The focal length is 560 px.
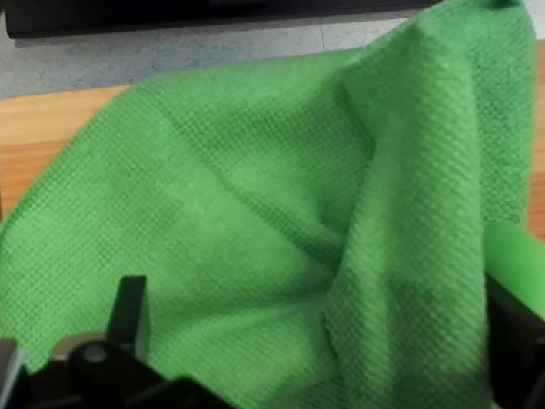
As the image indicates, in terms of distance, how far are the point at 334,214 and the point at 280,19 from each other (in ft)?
2.121

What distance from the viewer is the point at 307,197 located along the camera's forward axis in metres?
0.194

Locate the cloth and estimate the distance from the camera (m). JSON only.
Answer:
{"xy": [208, 208], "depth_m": 0.189}

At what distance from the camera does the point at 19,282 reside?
0.174m

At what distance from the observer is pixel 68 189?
7.20 inches

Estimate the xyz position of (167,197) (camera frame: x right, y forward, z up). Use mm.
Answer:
(-35, 187, 2)

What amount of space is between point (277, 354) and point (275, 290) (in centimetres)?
2.2

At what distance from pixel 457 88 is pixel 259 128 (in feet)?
0.227

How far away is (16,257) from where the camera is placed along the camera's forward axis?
0.176 meters

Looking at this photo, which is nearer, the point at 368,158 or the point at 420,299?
the point at 420,299

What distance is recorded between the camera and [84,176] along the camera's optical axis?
0.605 ft

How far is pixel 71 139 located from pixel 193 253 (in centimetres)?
5.6

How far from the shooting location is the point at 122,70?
0.763 m

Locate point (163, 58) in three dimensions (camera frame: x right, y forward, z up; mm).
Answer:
(-151, 773, 201)

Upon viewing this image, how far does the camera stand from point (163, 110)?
191 millimetres

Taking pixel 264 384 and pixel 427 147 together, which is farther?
pixel 264 384

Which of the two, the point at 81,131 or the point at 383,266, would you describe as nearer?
the point at 383,266

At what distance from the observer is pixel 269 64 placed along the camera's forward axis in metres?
0.204
